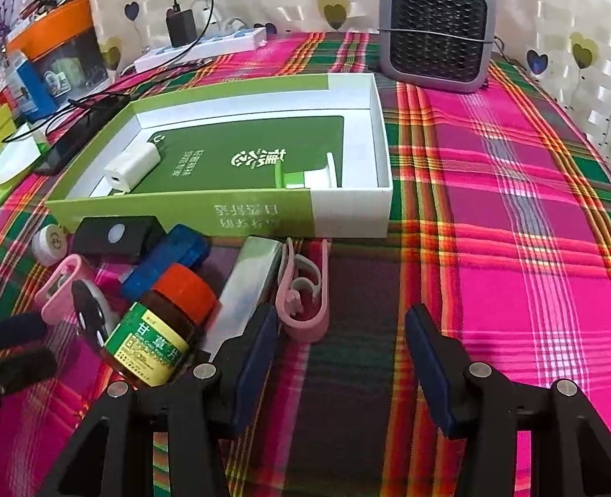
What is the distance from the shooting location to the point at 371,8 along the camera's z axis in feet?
1.313

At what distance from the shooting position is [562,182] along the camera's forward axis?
0.170 metres

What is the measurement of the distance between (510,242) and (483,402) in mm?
120

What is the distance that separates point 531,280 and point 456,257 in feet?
0.148

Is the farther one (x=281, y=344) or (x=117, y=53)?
(x=117, y=53)

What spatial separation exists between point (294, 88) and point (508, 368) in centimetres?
24.7

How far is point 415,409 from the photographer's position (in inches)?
4.12

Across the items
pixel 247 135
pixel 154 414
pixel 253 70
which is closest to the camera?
pixel 154 414

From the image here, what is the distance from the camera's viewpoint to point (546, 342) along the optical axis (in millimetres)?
108

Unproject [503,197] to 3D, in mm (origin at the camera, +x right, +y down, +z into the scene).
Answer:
(127, -32, 167)

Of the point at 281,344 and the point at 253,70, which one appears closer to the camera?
the point at 281,344

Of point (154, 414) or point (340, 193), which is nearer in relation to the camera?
point (154, 414)

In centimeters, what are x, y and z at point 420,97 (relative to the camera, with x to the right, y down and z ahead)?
(10.7, -14.3, 25.1)

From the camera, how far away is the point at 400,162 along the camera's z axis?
7.70 inches

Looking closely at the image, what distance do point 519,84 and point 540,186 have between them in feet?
0.811

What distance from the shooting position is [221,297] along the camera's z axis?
0.455 feet

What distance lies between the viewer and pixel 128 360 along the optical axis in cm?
9.9

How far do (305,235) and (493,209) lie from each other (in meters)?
0.115

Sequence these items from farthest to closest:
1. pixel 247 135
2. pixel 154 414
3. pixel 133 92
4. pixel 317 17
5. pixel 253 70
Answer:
pixel 317 17 > pixel 133 92 > pixel 253 70 > pixel 247 135 > pixel 154 414

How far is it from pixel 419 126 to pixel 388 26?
11.6 centimetres

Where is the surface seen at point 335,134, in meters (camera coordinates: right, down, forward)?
(0.022, -0.085, 0.220)

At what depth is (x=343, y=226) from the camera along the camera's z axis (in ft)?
0.501

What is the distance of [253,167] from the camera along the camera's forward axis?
0.673ft
